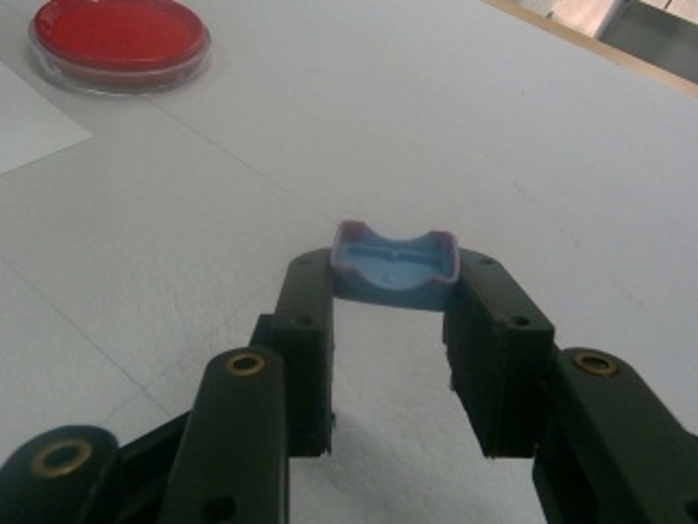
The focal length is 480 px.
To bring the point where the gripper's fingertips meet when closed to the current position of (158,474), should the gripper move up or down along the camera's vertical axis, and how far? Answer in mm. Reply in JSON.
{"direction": "down", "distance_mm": 22}

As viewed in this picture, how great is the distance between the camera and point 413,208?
0.667 ft

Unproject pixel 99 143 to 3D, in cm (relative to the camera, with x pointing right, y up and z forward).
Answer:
(-10.1, 4.8, 19.1)

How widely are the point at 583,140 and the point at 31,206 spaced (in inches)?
10.62

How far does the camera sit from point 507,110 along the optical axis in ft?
0.903

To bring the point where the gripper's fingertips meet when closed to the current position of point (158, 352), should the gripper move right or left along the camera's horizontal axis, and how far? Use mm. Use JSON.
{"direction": "left", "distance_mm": 65}

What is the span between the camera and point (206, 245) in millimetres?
168

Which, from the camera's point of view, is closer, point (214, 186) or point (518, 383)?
point (518, 383)

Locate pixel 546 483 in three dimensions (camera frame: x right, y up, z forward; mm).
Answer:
(28, -32, 68)

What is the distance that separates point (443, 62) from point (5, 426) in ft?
0.942

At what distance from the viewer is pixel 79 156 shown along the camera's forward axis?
18.4 centimetres

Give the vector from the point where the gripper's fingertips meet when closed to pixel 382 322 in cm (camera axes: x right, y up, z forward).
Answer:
(0.3, -1.4, 5.0)

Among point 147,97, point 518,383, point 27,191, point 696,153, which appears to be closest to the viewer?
point 518,383

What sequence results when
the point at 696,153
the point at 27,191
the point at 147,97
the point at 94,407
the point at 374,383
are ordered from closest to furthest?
the point at 94,407 < the point at 374,383 < the point at 27,191 < the point at 147,97 < the point at 696,153

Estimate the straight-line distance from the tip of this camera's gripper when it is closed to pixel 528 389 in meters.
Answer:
0.047

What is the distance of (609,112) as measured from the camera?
0.976 feet

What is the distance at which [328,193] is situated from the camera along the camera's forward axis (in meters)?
0.199

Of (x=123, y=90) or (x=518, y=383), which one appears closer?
(x=518, y=383)

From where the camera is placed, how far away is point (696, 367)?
176 mm

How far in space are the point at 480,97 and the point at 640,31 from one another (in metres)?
1.458

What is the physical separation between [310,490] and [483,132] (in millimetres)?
201

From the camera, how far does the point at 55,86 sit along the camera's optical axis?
20.9 cm

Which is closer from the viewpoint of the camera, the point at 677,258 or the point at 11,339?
the point at 11,339

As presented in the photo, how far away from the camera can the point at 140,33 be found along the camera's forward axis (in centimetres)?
22.7

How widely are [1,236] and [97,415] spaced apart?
7.4 centimetres

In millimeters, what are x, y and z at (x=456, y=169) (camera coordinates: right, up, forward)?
(52, 45, 228)

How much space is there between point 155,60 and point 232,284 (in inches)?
4.79
